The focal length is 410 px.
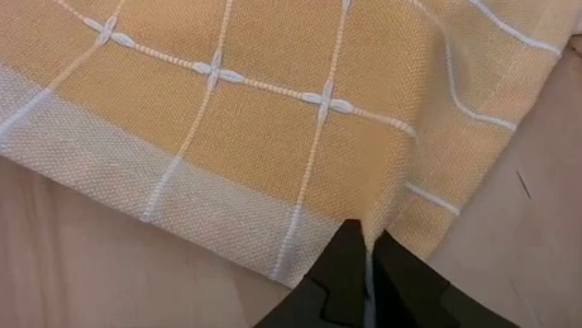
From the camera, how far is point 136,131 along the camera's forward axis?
0.368ft

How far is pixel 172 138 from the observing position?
0.113 m

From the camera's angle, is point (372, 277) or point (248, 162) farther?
point (248, 162)

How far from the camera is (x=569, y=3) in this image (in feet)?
0.441

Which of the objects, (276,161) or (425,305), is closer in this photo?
(425,305)

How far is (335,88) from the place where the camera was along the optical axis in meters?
0.114

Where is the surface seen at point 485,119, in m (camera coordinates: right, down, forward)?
(0.059, -0.013, 0.120)

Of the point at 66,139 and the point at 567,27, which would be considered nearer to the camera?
the point at 66,139

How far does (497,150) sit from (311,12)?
0.068 metres

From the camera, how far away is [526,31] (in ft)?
0.426

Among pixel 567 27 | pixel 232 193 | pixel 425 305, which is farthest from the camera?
pixel 567 27

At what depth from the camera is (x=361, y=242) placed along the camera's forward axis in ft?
0.303

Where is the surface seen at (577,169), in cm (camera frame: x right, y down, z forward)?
(9.1, 0.2, 12.2)

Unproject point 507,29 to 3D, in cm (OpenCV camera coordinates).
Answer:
(7.1, -4.4, 12.9)

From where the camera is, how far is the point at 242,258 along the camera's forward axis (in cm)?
10.2

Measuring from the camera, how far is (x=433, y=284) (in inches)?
2.78

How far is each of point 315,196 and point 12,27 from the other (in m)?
0.095

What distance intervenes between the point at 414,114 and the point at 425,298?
56 millimetres

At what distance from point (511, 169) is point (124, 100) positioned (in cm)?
11.3

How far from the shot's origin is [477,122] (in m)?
0.119

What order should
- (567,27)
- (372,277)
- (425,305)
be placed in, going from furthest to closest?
(567,27) > (372,277) > (425,305)

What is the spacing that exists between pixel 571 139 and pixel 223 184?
0.362 ft
